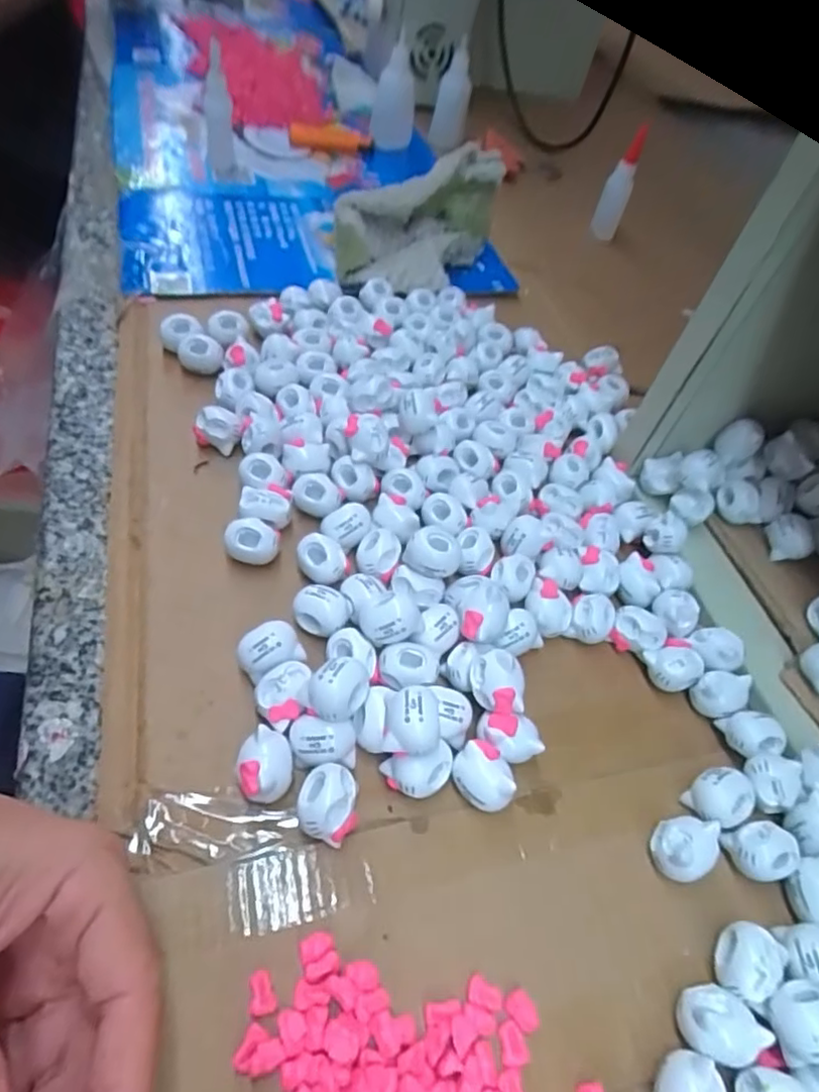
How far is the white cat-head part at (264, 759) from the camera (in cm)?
23.6
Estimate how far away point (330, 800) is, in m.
0.22
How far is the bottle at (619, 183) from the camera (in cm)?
56.9
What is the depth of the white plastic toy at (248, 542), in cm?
29.5
